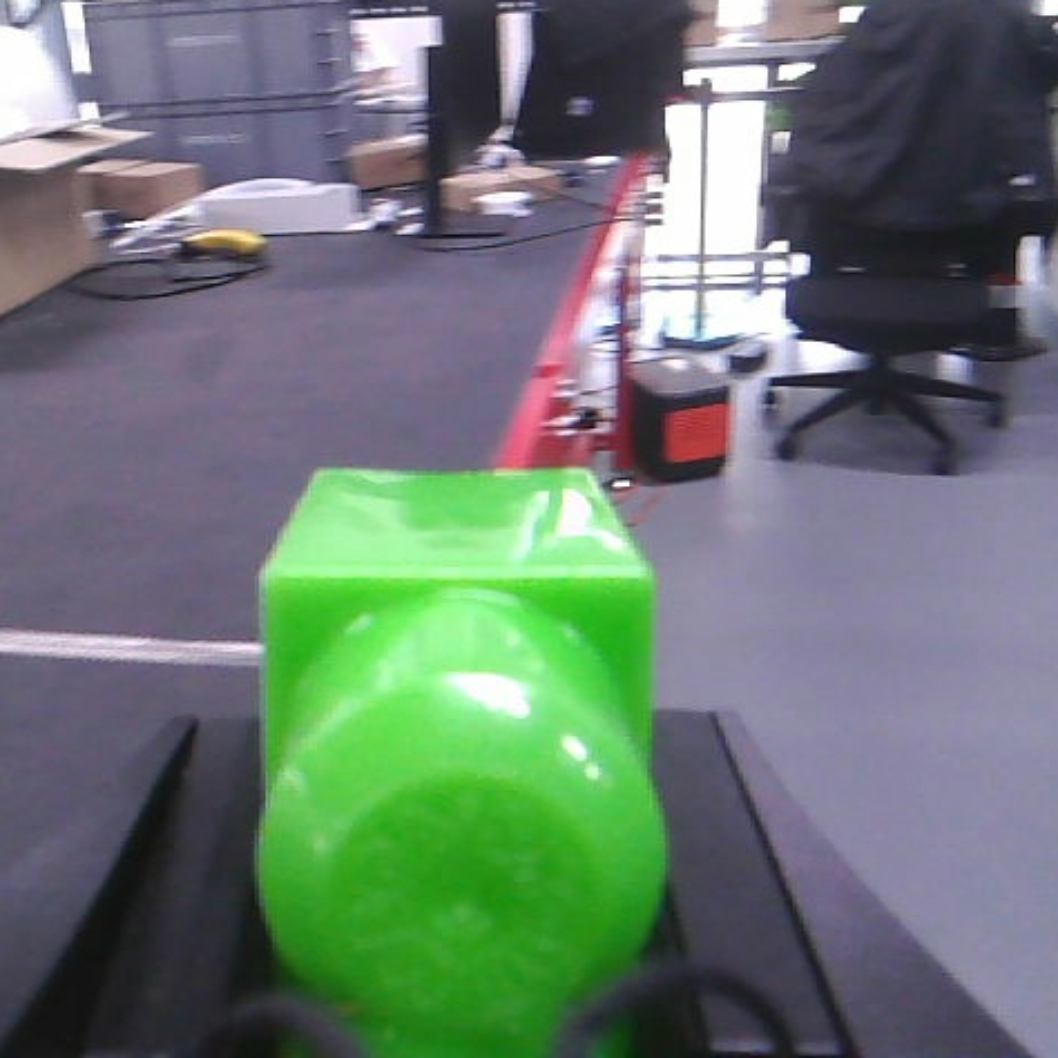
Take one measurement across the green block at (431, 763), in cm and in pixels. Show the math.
True span ≈ 3.2 cm
Edge pixels: (264, 763), (650, 763)
Span in the image = 650 − 264 = 386 px
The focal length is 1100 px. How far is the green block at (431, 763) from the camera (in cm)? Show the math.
Distance from the camera = focal length × true span ÷ span in the image = 1100 × 3.2 ÷ 386 = 9.1 cm
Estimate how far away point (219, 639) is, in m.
0.82
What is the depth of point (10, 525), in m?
1.04
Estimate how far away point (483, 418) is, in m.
1.20
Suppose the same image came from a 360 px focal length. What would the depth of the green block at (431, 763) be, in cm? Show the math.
Distance from the camera = focal length × true span ÷ span in the image = 360 × 3.2 ÷ 386 = 3.0 cm
